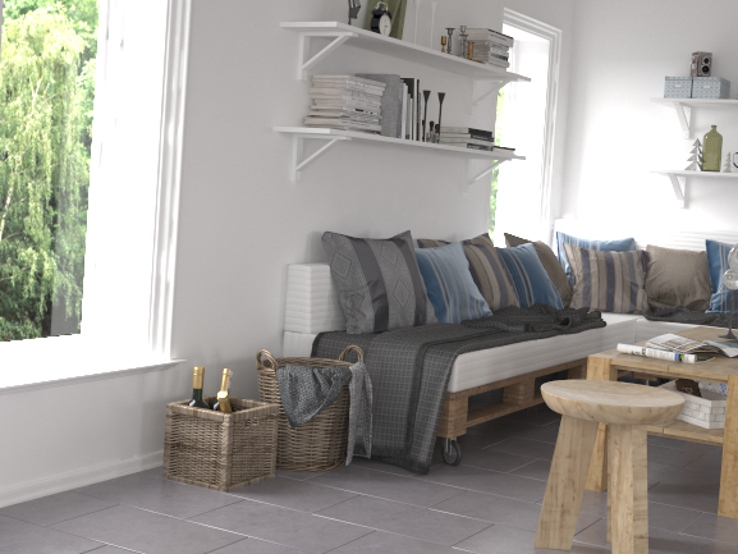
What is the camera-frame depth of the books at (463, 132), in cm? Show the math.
Edge pixels: (440, 129), (493, 136)
Real span across the view ~ 26.9 cm
Span in the image = sqrt((493 - 440)**2 + (136 - 129)**2) = 53 px
Focal length ~ 1130 px
Depth = focal length * real span / span in the image = 1130 * 26.9 / 53 = 573.5 cm
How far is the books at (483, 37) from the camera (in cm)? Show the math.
Edge pixels: (459, 32), (514, 41)
Real span across the view ~ 28.1 cm
Span in the image = sqrt((514 - 459)**2 + (41 - 32)**2) = 56 px
Depth = focal length * real span / span in the image = 1130 * 28.1 / 56 = 567.0 cm
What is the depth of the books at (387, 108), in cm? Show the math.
Edge pixels: (371, 73), (398, 137)
Real span across the view ~ 29.8 cm
Span in the image = sqrt((398 - 371)**2 + (137 - 73)**2) = 69 px
Depth = focal length * real span / span in the image = 1130 * 29.8 / 69 = 488.0 cm
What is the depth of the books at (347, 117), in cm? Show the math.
Edge pixels: (305, 116), (380, 119)
Real span across the view ~ 31.4 cm
Span in the image = sqrt((380 - 305)**2 + (119 - 116)**2) = 75 px
Depth = focal length * real span / span in the image = 1130 * 31.4 / 75 = 473.1 cm
